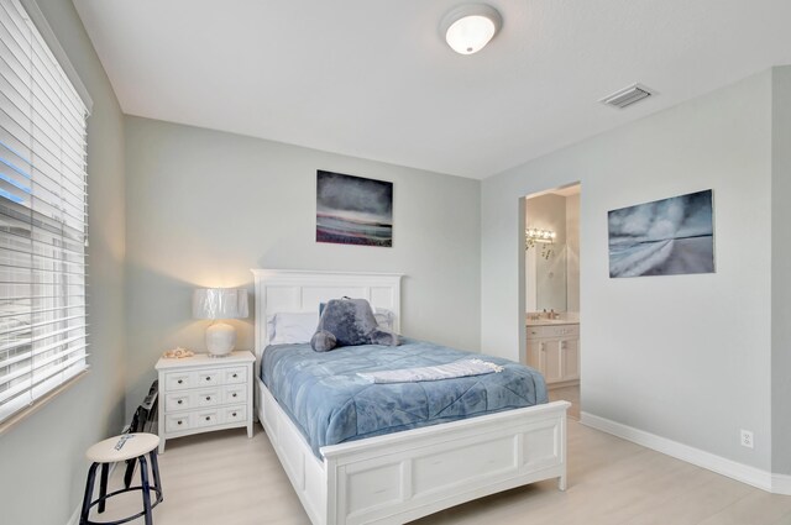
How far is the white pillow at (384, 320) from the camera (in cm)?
401.6
